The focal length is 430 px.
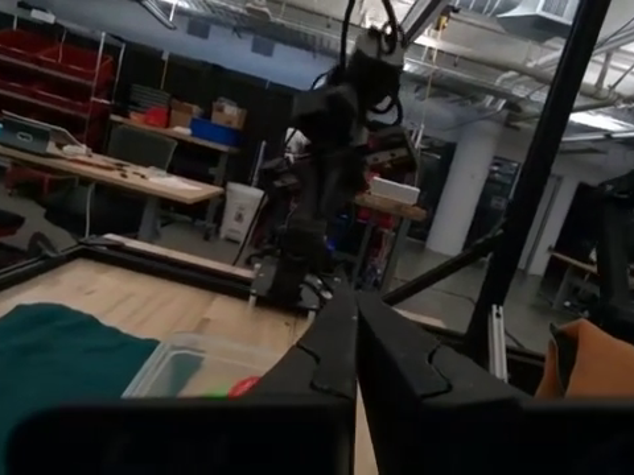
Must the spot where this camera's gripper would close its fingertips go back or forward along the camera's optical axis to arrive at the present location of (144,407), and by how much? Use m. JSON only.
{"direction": "back", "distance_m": 0.075}

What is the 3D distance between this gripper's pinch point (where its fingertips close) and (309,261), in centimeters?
62.7

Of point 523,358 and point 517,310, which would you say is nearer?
point 523,358

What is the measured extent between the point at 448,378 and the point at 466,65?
5315mm

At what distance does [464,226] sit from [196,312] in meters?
5.11

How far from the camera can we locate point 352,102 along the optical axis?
1.533 feet

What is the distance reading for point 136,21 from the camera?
4.78m

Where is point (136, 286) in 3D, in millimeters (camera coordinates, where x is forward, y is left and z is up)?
(691, 293, -81)

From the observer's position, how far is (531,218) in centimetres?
75.3

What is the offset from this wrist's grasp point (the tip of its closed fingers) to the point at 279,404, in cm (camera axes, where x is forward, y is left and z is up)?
(-7.5, 1.3, 0.6)

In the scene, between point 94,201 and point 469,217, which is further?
point 469,217

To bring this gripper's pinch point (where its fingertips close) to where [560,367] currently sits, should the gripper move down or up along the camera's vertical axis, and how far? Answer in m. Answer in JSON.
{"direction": "down", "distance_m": 0.046}

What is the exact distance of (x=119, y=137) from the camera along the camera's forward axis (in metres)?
2.93

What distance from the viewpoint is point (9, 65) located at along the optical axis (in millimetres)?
3695

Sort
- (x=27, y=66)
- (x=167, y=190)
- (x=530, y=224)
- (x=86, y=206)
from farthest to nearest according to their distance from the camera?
(x=27, y=66) > (x=86, y=206) > (x=167, y=190) > (x=530, y=224)

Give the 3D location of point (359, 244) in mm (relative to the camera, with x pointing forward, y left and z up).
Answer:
(3531, -352, -61)

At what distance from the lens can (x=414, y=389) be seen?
0.06 metres

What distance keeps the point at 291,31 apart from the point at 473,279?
370.2cm

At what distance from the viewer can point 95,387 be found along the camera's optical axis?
1.353 ft

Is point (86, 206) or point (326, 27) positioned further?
point (326, 27)

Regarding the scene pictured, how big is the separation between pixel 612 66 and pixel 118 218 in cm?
438.4

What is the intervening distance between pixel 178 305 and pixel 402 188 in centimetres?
195.5

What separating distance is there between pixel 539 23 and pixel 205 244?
350.9 centimetres

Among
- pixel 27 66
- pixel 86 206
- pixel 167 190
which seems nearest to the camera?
pixel 167 190

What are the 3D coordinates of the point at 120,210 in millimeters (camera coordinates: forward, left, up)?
(2602, 1199, 164)

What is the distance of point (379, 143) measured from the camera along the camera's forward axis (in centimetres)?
46.2

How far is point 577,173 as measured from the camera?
515.9cm
